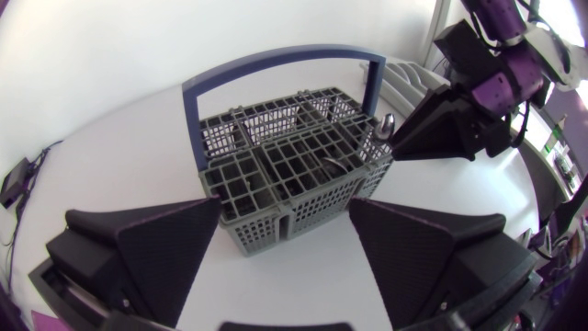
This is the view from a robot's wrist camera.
Depth of pixel column 261, row 312 from the viewer?
a) 19.3 centimetres b) 31.7 centimetres c) 11.8 centimetres
a)

Depth estimate for pixel column 371, row 40, please.
a) 34.1 centimetres b) 127.2 centimetres c) 82.0 centimetres d) 52.9 centimetres
c)

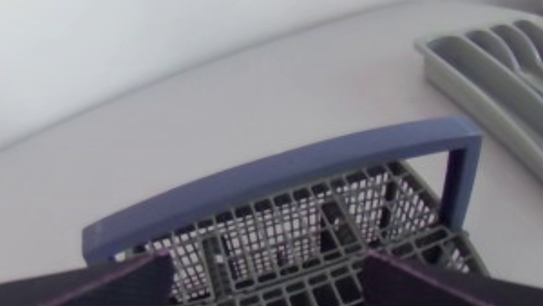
Depth of pixel column 53, row 238 from the viewer?
a) 63.7 centimetres b) 43.1 centimetres
b)

Depth estimate for pixel column 540, row 49, please.
a) 38.0 centimetres b) 60.7 centimetres
b)

